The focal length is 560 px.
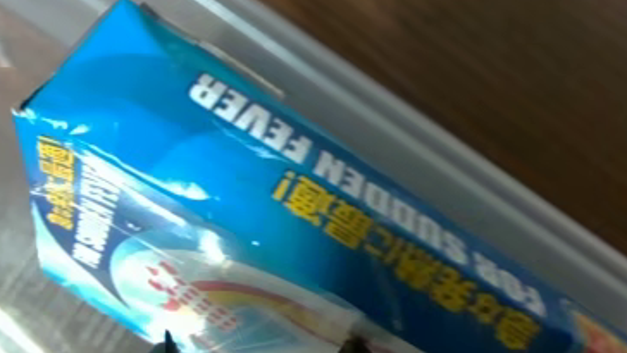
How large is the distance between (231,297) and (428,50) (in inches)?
5.30

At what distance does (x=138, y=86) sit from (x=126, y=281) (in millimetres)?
49

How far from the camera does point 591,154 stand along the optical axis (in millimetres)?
212

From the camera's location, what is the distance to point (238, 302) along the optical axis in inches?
3.81

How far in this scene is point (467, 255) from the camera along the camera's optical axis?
85 mm

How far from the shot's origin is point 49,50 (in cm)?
17.1

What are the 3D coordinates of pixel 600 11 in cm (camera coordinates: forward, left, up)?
(21.8, -10.6, 6.1)

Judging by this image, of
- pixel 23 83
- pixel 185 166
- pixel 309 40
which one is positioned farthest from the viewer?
pixel 309 40

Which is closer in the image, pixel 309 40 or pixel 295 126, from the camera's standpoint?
pixel 295 126

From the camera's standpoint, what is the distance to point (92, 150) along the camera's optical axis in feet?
0.256

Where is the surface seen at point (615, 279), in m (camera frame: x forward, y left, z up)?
(0.211, -0.108, -0.037)

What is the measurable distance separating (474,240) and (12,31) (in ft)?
0.509

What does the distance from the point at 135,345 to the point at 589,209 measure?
16.5 centimetres

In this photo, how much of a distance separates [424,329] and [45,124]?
6.3cm

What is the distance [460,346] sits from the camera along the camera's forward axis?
3.28 inches

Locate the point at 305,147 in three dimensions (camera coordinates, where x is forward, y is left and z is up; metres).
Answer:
(0.083, 0.001, 0.004)

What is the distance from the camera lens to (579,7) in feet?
0.709

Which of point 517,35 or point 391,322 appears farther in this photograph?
point 517,35

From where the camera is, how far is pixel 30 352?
0.163 meters

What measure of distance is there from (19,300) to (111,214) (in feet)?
0.320

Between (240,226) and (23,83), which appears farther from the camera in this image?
(23,83)

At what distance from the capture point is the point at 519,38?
0.210 m

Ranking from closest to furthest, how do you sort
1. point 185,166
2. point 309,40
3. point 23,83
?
1. point 185,166
2. point 23,83
3. point 309,40
